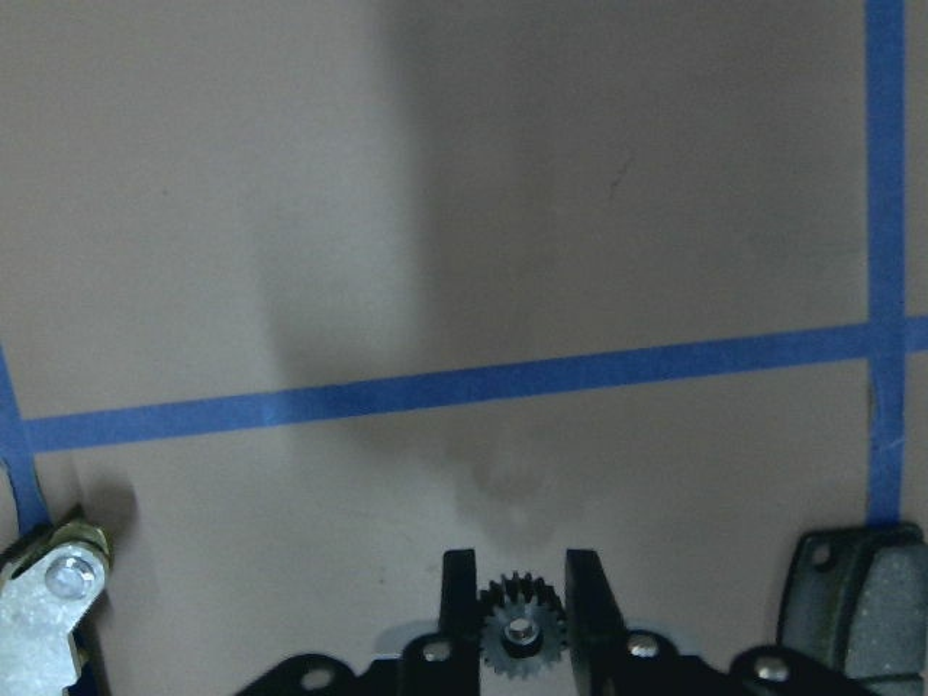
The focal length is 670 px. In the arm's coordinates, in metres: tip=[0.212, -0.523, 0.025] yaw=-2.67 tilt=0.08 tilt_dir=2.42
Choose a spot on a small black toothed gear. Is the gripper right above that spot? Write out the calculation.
Small black toothed gear: pixel (524, 638)
Spot straight below the gripper: (520, 591)
Error right in the image ≈ -0.001 m
Error up in the image ≈ -0.008 m
Image right, in the arm's axes = (cos(yaw), sin(yaw)) = (cos(-2.67), sin(-2.67)) = (-0.891, -0.454)
Image up, in the arm's axes = (-sin(yaw), cos(yaw)) = (0.454, -0.891)
Move = error right · image right + error up · image up = -0.001 · (-0.891, -0.454) + (-0.008) · (0.454, -0.891) = (-0.003, 0.008) m
New position = tip + move = (0.212, -0.523) + (-0.003, 0.008) = (0.209, -0.515) m
Length of the move = √((-0.003)² + 0.008²) = 0.009 m
Lined up (within 0.02 m)? 0.009 < 0.02, so yes
